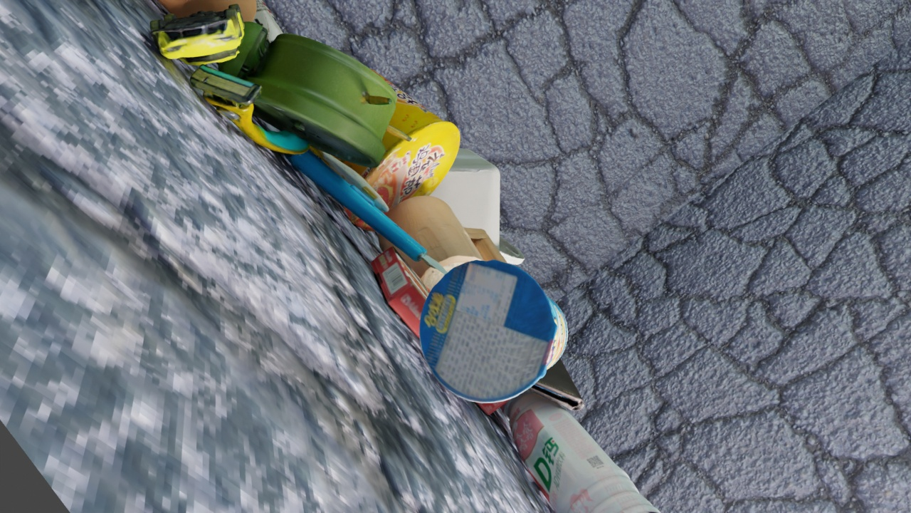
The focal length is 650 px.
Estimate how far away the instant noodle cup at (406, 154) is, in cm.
64.8
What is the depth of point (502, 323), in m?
0.44
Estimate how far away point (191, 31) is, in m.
0.38
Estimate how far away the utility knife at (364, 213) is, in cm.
54.0
